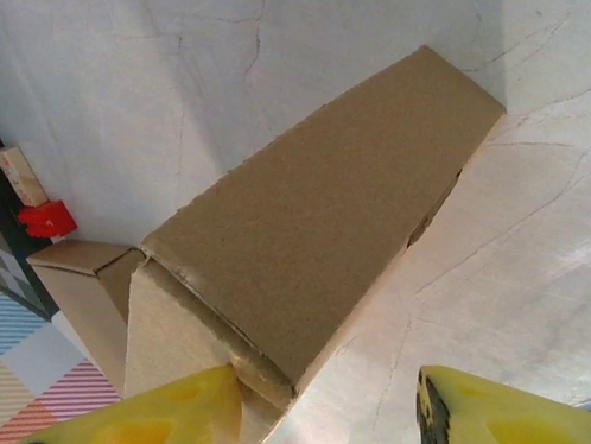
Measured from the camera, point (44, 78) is 14.1 inches away.
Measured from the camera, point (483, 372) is 9.8 inches away.
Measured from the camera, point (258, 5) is 8.3 inches away.
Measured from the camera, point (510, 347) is 9.0 inches away.
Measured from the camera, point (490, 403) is 2.8 inches away.
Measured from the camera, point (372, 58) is 7.6 inches away.
